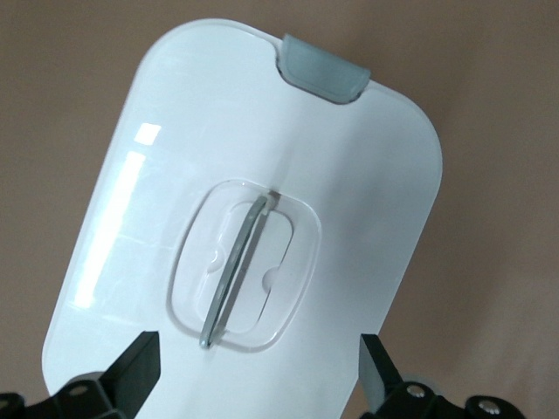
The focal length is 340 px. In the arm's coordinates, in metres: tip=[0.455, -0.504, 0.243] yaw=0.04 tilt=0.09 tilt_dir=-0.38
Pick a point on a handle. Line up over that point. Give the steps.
Handle: pixel (231, 270)
Going straight down, the gripper lands at: (258, 278)
Error right in the image ≈ -0.020 m
Error up in the image ≈ 0.009 m
Image right, in the arm's axes = (cos(yaw), sin(yaw)) = (cos(0.04), sin(0.04)) = (0.999, 0.040)
Image up, in the arm's axes = (-sin(yaw), cos(yaw)) = (-0.040, 0.999)
Move = error right * image right + error up * image up = -0.020 * (0.999, 0.040) + 0.009 * (-0.040, 0.999) = (-0.020, 0.008) m
New position = tip + move = (0.455, -0.504) + (-0.020, 0.008) = (0.435, -0.496) m
Distance to move = sqrt((-0.020)^2 + 0.008^2) = 0.022 m
Lined up before moving (within 0.02 m)? 0.022 >= 0.02, so no
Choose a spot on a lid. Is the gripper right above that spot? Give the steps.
Lid: pixel (349, 191)
Going straight down, the gripper lands at: (258, 278)
Error right in the image ≈ 0.074 m
Error up in the image ≈ 0.065 m
Image right, in the arm's axes = (cos(yaw), sin(yaw)) = (cos(0.04), sin(0.04)) = (0.999, 0.040)
Image up, in the arm's axes = (-sin(yaw), cos(yaw)) = (-0.040, 0.999)
Move = error right * image right + error up * image up = 0.074 * (0.999, 0.040) + 0.065 * (-0.040, 0.999) = (0.071, 0.068) m
New position = tip + move = (0.455, -0.504) + (0.071, 0.068) = (0.526, -0.436) m
Distance to move = sqrt(0.071^2 + 0.068^2) = 0.098 m
Lined up (within 0.02 m)? 0.098 >= 0.02, so no
